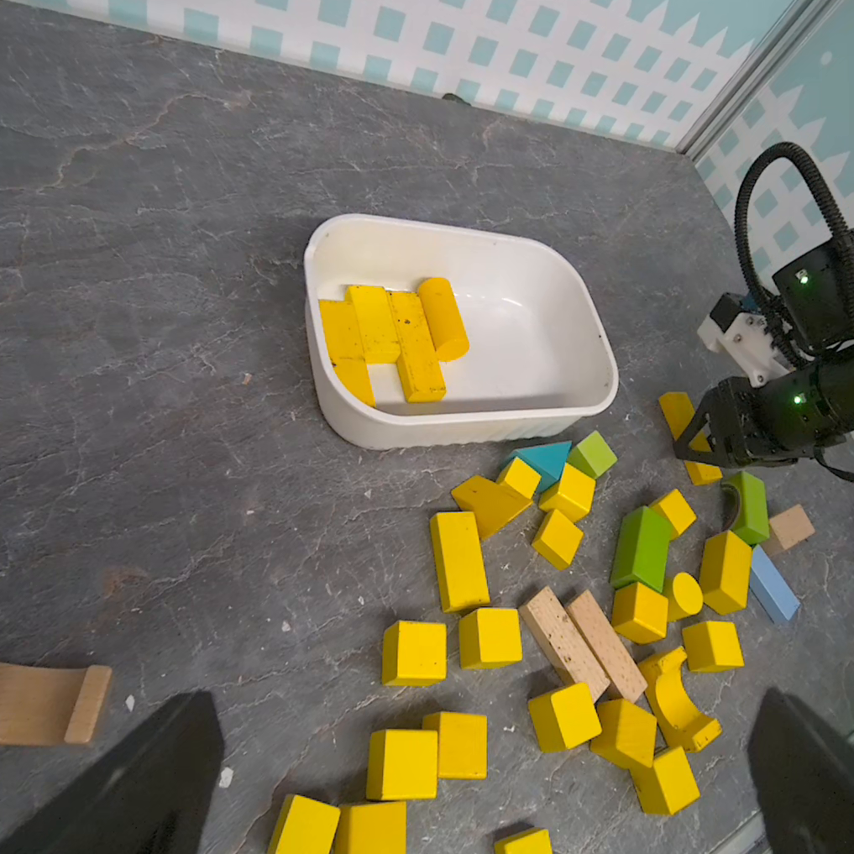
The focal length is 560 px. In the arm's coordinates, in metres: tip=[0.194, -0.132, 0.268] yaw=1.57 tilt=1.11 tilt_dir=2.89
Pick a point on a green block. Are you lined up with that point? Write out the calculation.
Green block: at (643, 534)
Spot straight below the gripper: (255, 780)
Offset right in the image ≈ 0.257 m
Offset up in the image ≈ 0.158 m
Image right, in the arm's axes = (cos(yaw), sin(yaw)) = (cos(1.57), sin(1.57)) = (0.001, 1.000)
Image up, in the arm's axes = (-sin(yaw), cos(yaw)) = (-1.000, 0.001)
Move = offset right × image right + offset up × image up = 0.257 × (0.001, 1.000) + 0.158 × (-1.000, 0.001) = (-0.158, 0.257) m
New position = tip + move = (0.194, -0.132) + (-0.158, 0.257) = (0.036, 0.125) m
Length of the move = √((-0.158)² + 0.257²) = 0.302 m
Lined up (within 0.02 m)? 0.302 ≥ 0.02, so no
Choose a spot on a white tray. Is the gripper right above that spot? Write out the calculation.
White tray: at (537, 373)
Spot straight below the gripper: (255, 780)
Offset right in the image ≈ 0.182 m
Offset up in the image ≈ 0.298 m
Image right, in the arm's axes = (cos(yaw), sin(yaw)) = (cos(1.57), sin(1.57)) = (0.001, 1.000)
Image up, in the arm's axes = (-sin(yaw), cos(yaw)) = (-1.000, 0.001)
Move = offset right × image right + offset up × image up = 0.182 × (0.001, 1.000) + 0.298 × (-1.000, 0.001) = (-0.298, 0.182) m
New position = tip + move = (0.194, -0.132) + (-0.298, 0.182) = (-0.104, 0.050) m
Length of the move = √((-0.298)² + 0.182²) = 0.349 m
Lined up (within 0.02 m)? 0.349 ≥ 0.02, so no
